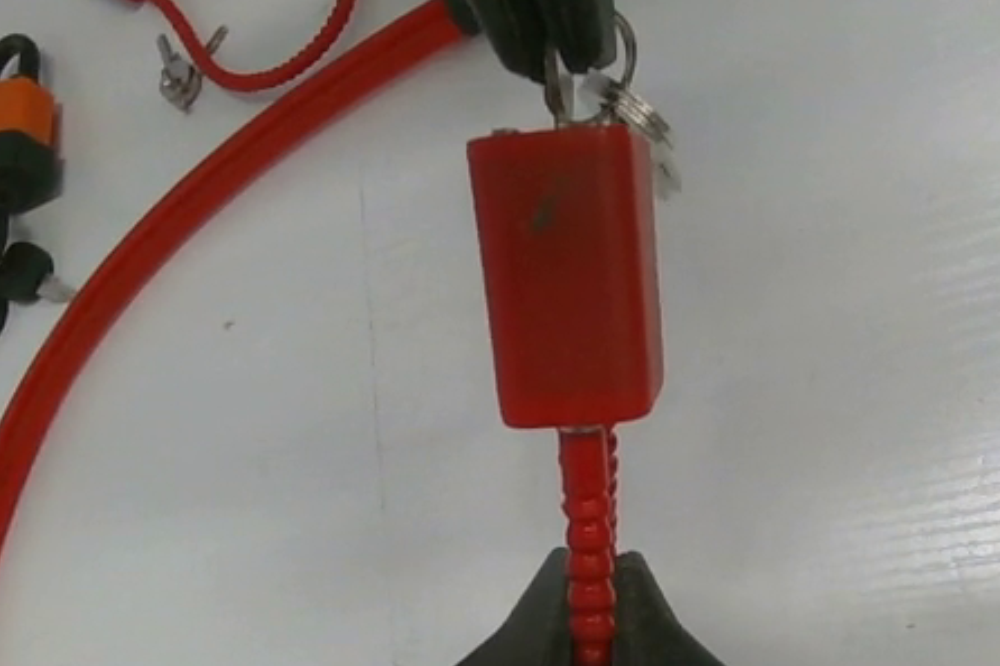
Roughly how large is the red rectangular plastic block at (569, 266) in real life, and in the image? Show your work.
Physical span ≈ 3.0 cm
Opposite edges: (557, 130), (584, 425)
Span in the image = √((584 - 557)² + (425 - 130)²) = 296 px
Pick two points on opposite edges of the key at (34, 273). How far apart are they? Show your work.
Physical span ≈ 2.1 cm
Opposite edges: (34, 245), (34, 301)
Span in the image = 301 - 245 = 56 px
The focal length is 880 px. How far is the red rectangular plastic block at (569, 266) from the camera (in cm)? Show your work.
Depth = focal length × physical span / span in the image = 880 × 3.0 / 296 = 8.9 cm
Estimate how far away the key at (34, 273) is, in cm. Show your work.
Depth = focal length × physical span / span in the image = 880 × 2.1 / 56 = 33.0 cm
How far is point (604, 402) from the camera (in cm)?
9.3
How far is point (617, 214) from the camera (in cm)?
8.8
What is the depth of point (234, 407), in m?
0.271
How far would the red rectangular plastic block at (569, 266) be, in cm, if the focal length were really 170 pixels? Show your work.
Depth = focal length × physical span / span in the image = 170 × 3.0 / 296 = 1.7 cm
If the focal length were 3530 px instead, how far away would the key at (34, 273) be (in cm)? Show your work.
Depth = focal length × physical span / span in the image = 3530 × 2.1 / 56 = 132.4 cm
